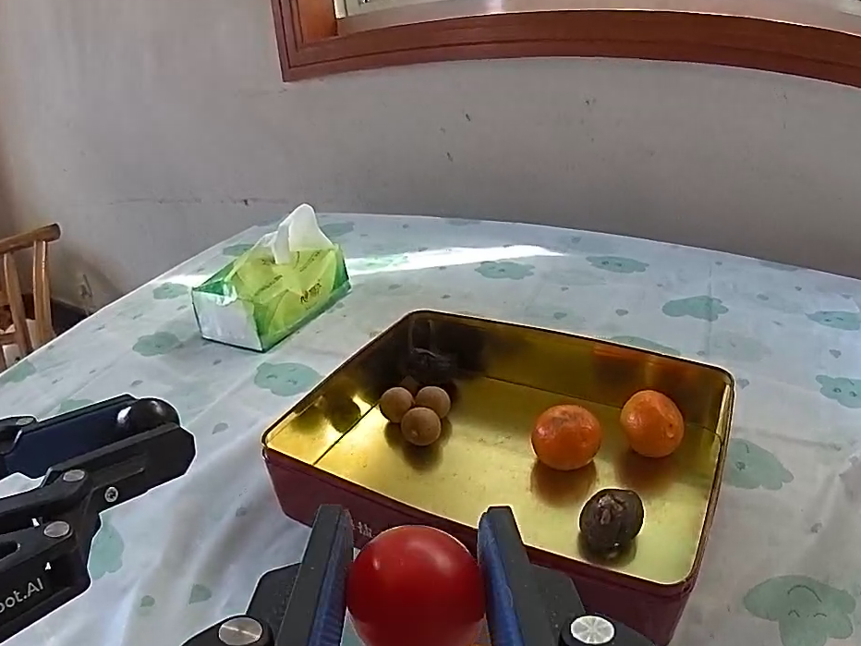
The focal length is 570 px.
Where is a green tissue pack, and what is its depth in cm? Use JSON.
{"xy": [286, 277], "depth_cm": 51.4}
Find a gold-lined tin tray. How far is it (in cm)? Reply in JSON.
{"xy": [333, 448], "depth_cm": 37.5}
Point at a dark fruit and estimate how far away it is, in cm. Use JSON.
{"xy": [610, 523], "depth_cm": 27.2}
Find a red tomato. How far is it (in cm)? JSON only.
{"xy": [415, 590], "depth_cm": 9.9}
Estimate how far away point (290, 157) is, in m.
1.028
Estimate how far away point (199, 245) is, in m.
1.340
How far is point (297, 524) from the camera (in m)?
0.322
